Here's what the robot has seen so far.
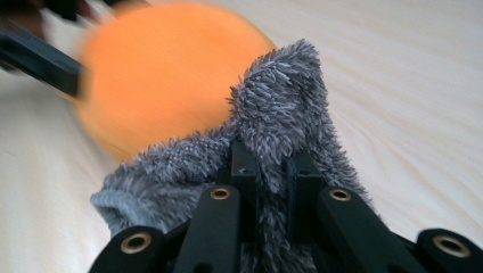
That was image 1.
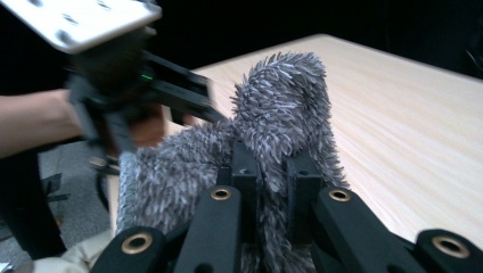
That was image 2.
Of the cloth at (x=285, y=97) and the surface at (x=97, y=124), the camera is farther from the surface at (x=97, y=124).
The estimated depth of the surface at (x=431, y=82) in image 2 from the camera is 43.6 cm.
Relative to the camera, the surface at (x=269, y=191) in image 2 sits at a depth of 8.3 cm.
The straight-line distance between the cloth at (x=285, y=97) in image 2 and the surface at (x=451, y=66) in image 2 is 162.9 cm.
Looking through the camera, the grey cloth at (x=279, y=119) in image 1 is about 8.9 cm away.
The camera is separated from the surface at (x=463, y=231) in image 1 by 13.9 cm.
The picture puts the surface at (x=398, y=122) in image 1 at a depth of 19.5 cm.
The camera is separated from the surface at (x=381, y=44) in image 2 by 138.4 cm.
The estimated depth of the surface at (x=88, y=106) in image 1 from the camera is 14.1 cm.
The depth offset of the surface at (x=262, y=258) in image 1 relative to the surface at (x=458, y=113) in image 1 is -11.4 cm.
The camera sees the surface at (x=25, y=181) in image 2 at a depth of 40.2 cm.
